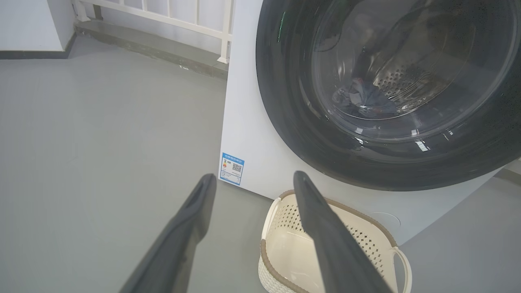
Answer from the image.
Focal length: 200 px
Is the washing machine door nearer to the camera than the low step, or the other way round?
A. the low step
B. the washing machine door
=> B
is the blue label sticker thinner than 0.052m across
A. No
B. Yes
=> A
depth from camera for the blue label sticker
A. 0.58m
B. 0.35m
C. 0.21m
D. 0.13m
=> A
How far off is the basket from whoever took this picture?
A. 2.23m
B. 1.08m
C. 0.53m
D. 0.25m
=> C
